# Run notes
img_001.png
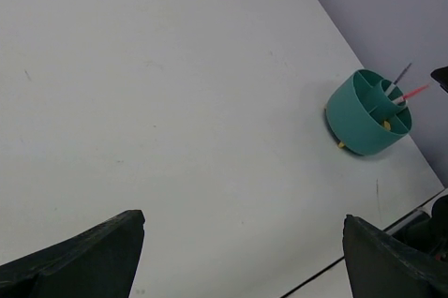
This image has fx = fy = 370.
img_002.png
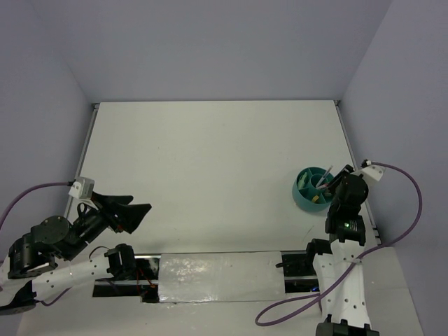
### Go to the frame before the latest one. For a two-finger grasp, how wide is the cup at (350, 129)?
150 mm

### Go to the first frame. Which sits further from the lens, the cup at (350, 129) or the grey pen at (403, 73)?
the grey pen

